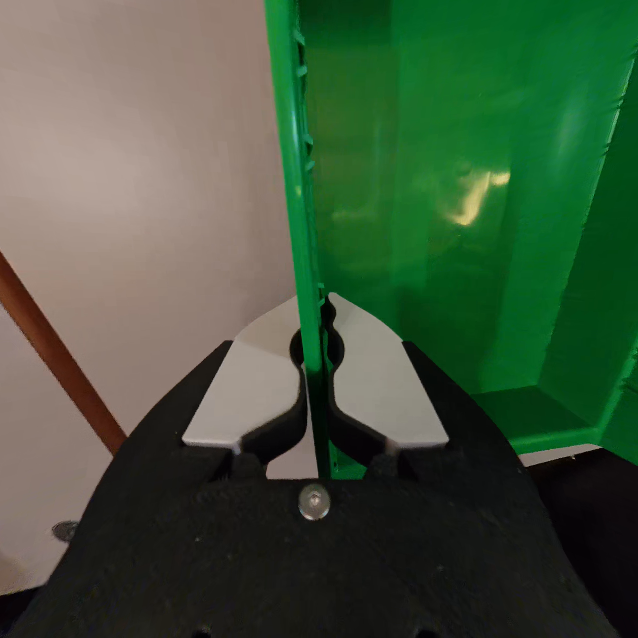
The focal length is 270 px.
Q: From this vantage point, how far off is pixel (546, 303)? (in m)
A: It's roughly 0.199 m from the lens.
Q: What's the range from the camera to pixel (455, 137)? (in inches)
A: That's 6.0 in.
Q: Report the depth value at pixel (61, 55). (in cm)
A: Roughly 12.3 cm from the viewpoint.
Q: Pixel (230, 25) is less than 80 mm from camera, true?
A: no
